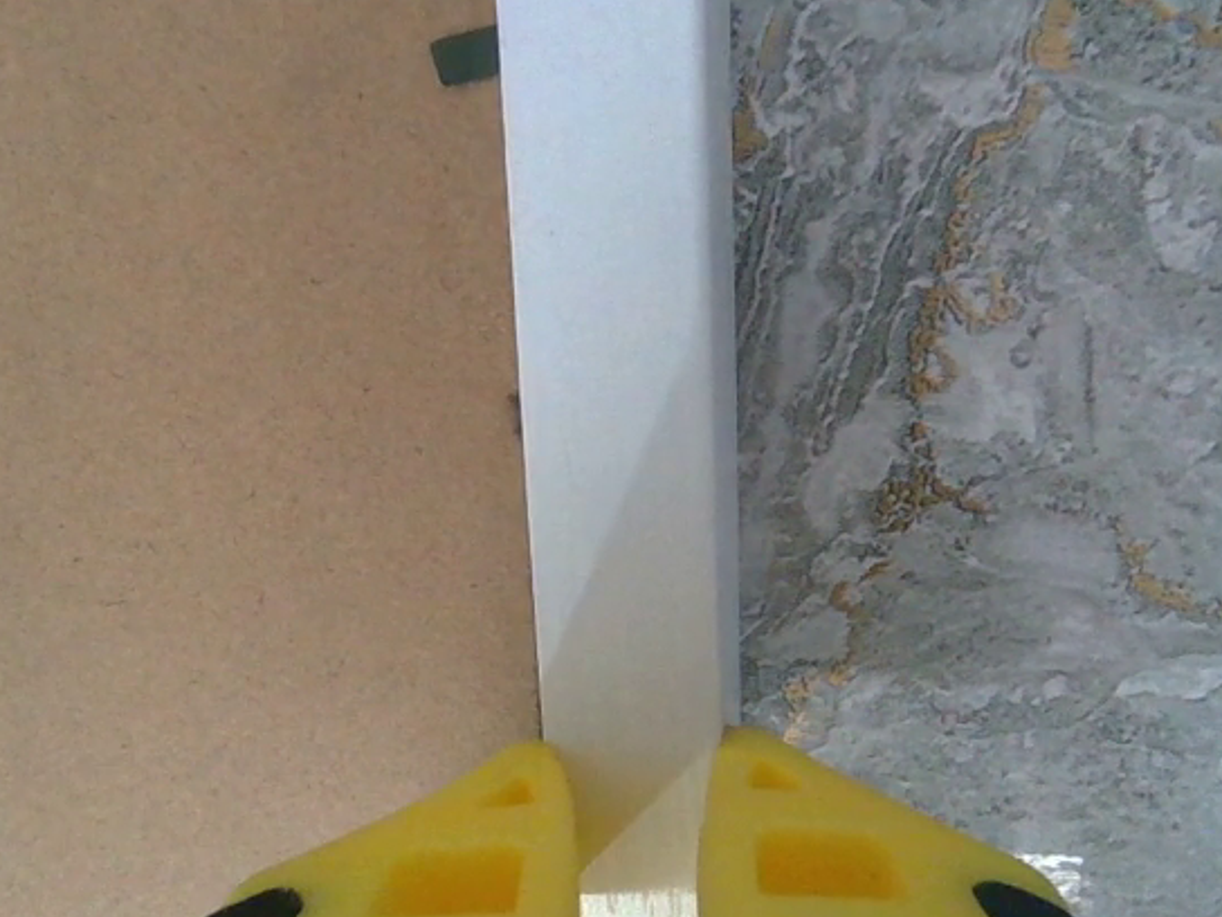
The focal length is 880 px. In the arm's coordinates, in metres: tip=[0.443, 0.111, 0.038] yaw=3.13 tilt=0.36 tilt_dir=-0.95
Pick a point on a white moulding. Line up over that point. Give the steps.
White moulding: pixel (609, 5)
Where the gripper would land: (635, 789)
Offset right in the picture: about 0.000 m
Offset up in the picture: about 0.078 m
Picture right, in the arm's axes = (cos(yaw), sin(yaw)) = (cos(3.13), sin(3.13)) = (-1.000, 0.012)
Picture up, in the arm's axes = (-sin(yaw), cos(yaw)) = (-0.012, -1.000)
Move = offset right * picture right + offset up * picture up = 0.000 * (-1.000, 0.012) + 0.078 * (-0.012, -1.000) = (-0.001, -0.078) m
Target = tip + move = (0.443, 0.111) + (-0.001, -0.078) = (0.442, 0.033) m
Distance to move = sqrt((-0.001)^2 + (-0.078)^2) = 0.078 m
Lined up already (within 0.02 m)? 0.078 >= 0.02, so no
